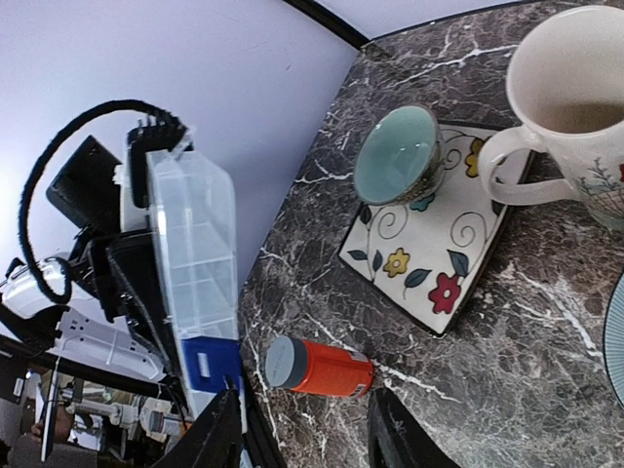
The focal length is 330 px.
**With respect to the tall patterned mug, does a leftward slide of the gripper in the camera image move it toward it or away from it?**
away from it

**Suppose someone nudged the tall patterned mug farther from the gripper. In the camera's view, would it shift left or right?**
right

